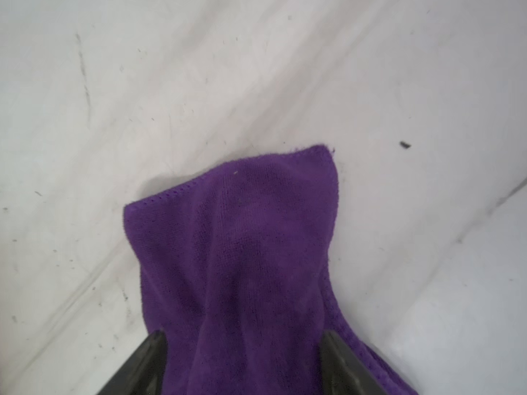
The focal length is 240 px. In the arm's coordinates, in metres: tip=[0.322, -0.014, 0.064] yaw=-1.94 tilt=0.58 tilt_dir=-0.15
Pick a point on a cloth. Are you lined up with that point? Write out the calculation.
Cloth: pixel (243, 271)
Where the gripper would land: (256, 308)
Gap right in the image ~ -0.002 m
Gap up in the image ~ 0.025 m
Image right, in the arm's axes = (cos(yaw), sin(yaw)) = (cos(-1.94), sin(-1.94)) = (-0.361, -0.933)
Image up, in the arm's axes = (-sin(yaw), cos(yaw)) = (0.933, -0.361)
Move = gap right * image right + gap up * image up = -0.002 * (-0.361, -0.933) + 0.025 * (0.933, -0.361) = (0.024, -0.007) m
Goal = tip + move = (0.322, -0.014) + (0.024, -0.007) = (0.346, -0.021) m
Distance to move = sqrt(0.024**2 + (-0.007)**2) = 0.025 m
Lined up (within 0.02 m)? 0.025 >= 0.02, so no
